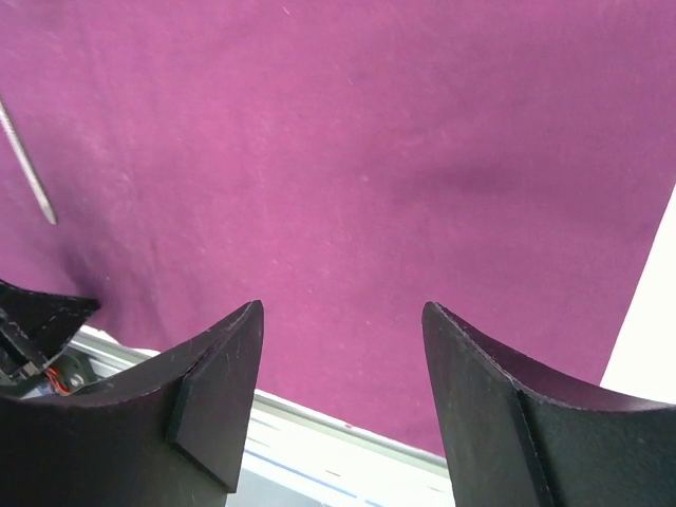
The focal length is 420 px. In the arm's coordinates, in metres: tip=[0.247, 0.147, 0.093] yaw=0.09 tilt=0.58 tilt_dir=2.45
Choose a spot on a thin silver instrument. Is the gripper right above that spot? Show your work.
Thin silver instrument: at (7, 127)
Spot straight below the gripper: (410, 229)
Offset right in the picture ≈ -0.320 m
Offset up in the picture ≈ 0.030 m
Picture right, in the arm's axes = (cos(yaw), sin(yaw)) = (cos(0.09), sin(0.09)) = (0.996, 0.090)
Picture up, in the arm's axes = (-sin(yaw), cos(yaw)) = (-0.090, 0.996)
Move = offset right × picture right + offset up × picture up = -0.320 × (0.996, 0.090) + 0.030 × (-0.090, 0.996) = (-0.321, 0.001) m
Goal = tip + move = (0.247, 0.147) + (-0.321, 0.001) = (-0.074, 0.148) m
Length of the move = √((-0.321)² + 0.001²) = 0.321 m
Lined up (within 0.02 m)? 0.321 ≥ 0.02, so no
